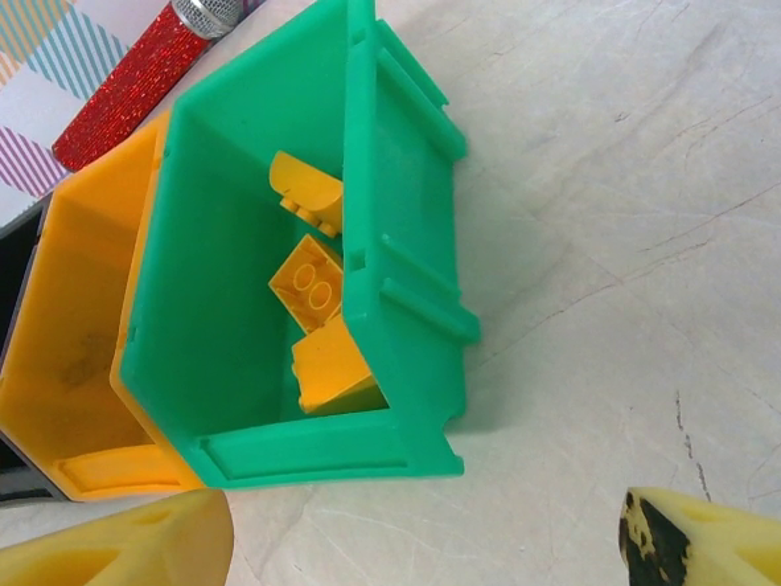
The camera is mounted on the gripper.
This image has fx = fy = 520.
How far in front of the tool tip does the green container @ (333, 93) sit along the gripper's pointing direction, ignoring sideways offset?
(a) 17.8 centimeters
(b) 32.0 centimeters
a
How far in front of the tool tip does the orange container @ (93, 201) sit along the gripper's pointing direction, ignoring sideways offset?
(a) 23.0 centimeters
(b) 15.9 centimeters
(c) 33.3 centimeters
a
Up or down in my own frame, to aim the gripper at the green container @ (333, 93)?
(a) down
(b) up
b
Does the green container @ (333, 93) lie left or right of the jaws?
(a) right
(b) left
b
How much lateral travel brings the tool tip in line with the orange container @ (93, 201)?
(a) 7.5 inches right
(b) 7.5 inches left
b
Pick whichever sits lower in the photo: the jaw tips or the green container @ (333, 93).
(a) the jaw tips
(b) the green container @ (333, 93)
a
